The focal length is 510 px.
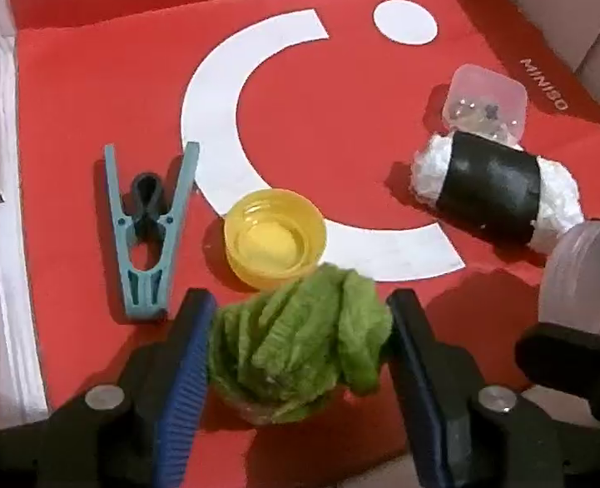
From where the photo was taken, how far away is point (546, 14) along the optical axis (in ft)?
0.76

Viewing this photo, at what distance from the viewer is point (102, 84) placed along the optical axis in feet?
0.60

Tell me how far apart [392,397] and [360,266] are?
0.04 m

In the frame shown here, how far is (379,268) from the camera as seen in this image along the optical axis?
6.39 inches

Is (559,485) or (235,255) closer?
(559,485)

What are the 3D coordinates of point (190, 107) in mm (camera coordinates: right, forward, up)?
(-42, 184, 51)

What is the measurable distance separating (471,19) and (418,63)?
0.06 meters

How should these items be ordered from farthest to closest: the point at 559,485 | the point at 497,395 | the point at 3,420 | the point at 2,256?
1. the point at 2,256
2. the point at 3,420
3. the point at 497,395
4. the point at 559,485

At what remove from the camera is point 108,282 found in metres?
0.15

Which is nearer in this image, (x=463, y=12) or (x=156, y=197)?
(x=156, y=197)

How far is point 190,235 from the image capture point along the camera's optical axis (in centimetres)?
16.0

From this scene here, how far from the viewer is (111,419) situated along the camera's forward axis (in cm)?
7.4

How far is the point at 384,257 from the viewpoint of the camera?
16.5 centimetres

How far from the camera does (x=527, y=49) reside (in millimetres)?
231

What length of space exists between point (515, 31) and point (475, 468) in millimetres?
240

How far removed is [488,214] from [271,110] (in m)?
0.09

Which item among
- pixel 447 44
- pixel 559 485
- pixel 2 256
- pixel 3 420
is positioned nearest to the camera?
pixel 559 485

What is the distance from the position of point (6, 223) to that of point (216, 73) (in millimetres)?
100

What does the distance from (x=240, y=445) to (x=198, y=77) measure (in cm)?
13.7

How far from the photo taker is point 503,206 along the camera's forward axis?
164mm

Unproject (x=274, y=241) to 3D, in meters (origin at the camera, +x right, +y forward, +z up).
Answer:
(-0.008, 0.157, 0.001)

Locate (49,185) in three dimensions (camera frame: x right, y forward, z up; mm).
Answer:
(-87, 161, 18)

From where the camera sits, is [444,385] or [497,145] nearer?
[444,385]
